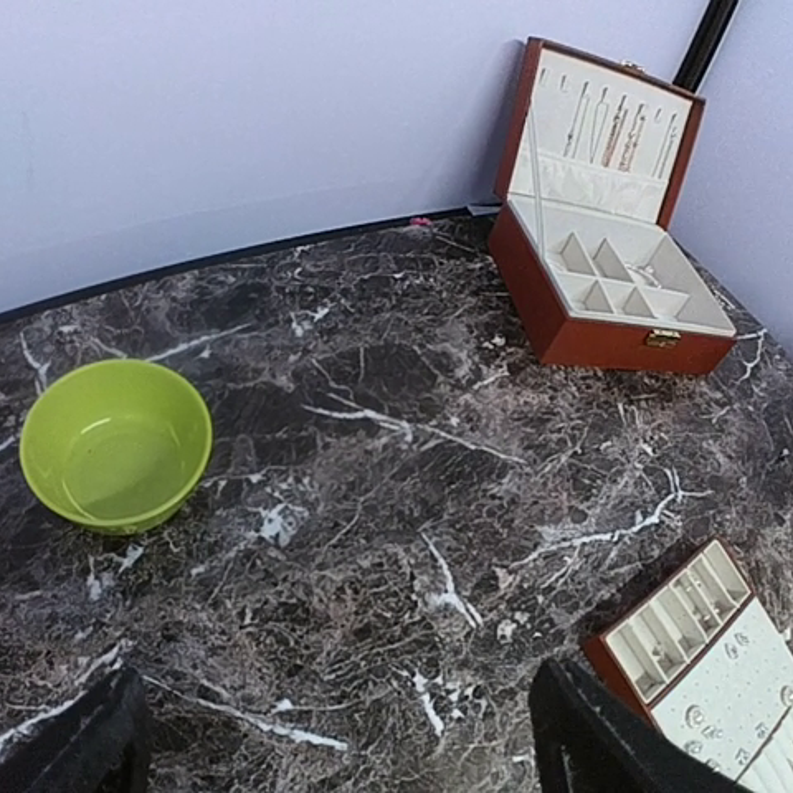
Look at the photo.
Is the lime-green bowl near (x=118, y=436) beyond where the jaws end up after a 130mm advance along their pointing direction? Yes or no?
Yes
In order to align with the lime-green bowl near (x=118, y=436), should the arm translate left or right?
I'm going with left.
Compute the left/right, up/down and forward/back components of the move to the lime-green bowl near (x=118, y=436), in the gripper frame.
Shift 140mm to the left, 76mm down and 244mm forward.
